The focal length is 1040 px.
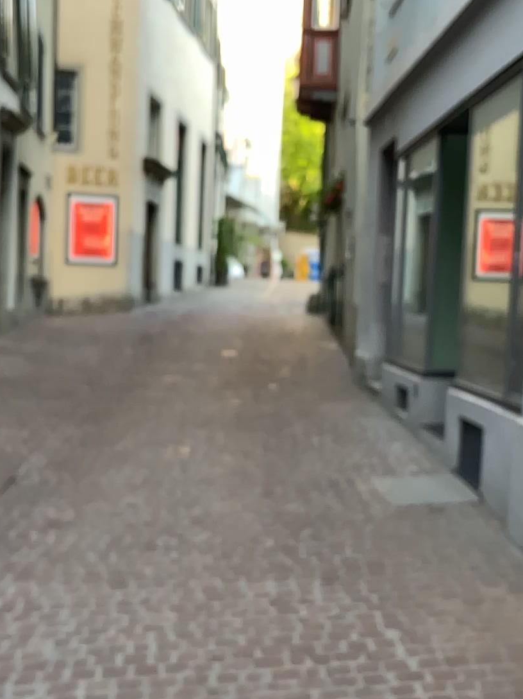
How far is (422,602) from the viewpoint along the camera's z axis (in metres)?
4.24

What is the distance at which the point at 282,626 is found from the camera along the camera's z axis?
402 centimetres

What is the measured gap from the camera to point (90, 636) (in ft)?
13.1

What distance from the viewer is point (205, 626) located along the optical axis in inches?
160
